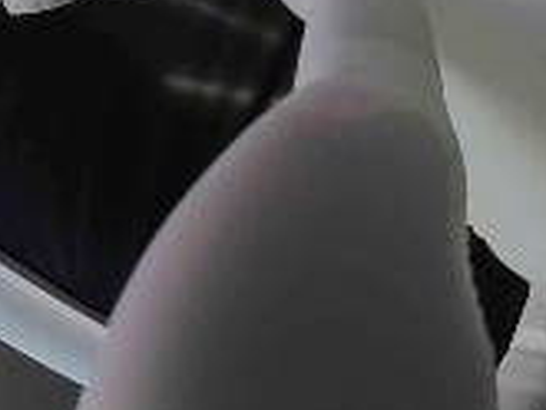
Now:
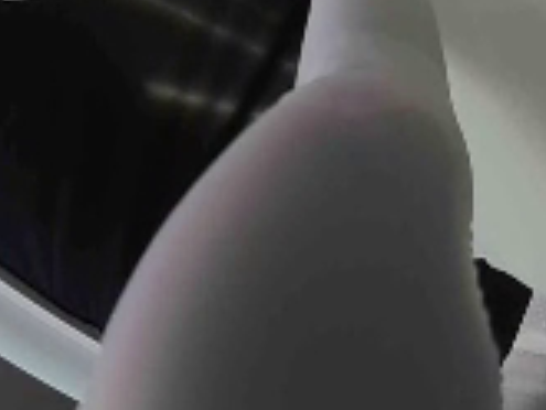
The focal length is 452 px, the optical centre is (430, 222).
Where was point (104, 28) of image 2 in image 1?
[118, 23]
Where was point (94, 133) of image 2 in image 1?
[112, 129]
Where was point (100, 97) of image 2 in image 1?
[117, 93]
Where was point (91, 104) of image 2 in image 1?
[108, 100]
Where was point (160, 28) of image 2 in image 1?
[175, 20]
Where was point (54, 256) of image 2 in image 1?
[76, 252]
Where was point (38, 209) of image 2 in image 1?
[58, 207]
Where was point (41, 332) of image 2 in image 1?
[65, 328]
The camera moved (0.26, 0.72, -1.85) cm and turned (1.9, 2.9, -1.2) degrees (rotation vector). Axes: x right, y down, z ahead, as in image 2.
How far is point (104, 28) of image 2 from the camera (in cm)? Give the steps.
In image 1: (118, 23)
Lens distortion: too large to triangulate
Depth ≈ 86.2 cm
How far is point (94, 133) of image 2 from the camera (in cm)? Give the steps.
In image 1: (112, 129)
Lens distortion: too large to triangulate
Depth ≈ 97.3 cm
